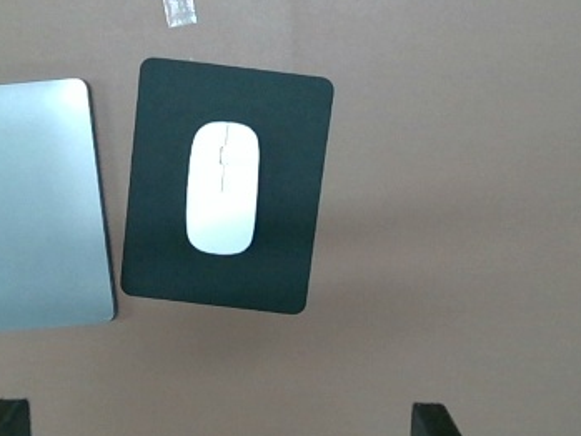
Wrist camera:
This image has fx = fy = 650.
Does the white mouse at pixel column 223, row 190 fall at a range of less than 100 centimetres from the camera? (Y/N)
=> Y
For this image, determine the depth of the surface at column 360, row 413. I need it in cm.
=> 59.6
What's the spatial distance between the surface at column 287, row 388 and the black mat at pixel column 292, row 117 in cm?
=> 24.2
